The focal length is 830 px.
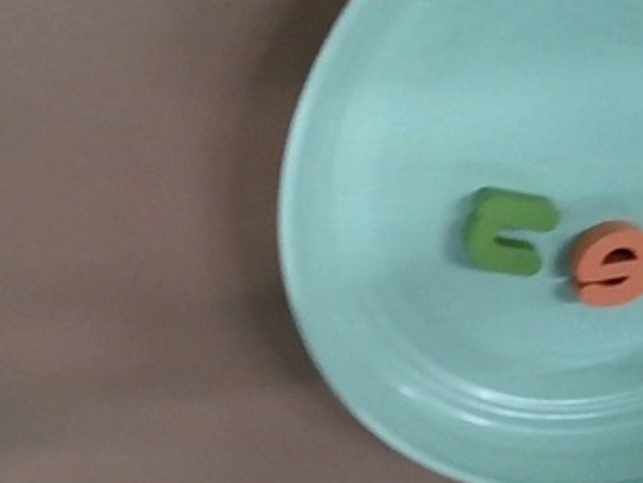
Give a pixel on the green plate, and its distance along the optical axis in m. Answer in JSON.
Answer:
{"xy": [588, 54], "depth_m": 0.232}

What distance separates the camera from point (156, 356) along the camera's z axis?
0.848ft

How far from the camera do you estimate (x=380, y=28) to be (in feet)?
0.700

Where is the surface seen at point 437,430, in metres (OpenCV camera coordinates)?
(0.036, 0.060, 0.261)

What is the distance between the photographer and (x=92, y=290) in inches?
9.72

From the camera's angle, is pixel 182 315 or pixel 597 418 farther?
pixel 597 418

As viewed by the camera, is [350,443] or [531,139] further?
[350,443]

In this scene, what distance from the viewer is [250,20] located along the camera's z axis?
0.221 metres

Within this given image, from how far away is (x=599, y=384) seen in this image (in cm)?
27.6

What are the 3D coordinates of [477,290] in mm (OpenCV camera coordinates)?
(47, 15, 257)

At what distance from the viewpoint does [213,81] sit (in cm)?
22.6

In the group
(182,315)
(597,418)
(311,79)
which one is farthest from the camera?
(597,418)

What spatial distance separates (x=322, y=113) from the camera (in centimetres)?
21.4

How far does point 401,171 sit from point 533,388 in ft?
0.294

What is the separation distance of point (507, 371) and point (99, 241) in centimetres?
13.6

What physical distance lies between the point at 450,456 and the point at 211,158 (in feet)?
0.390

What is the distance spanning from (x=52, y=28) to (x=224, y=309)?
9.6cm

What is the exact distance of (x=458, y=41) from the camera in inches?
8.88
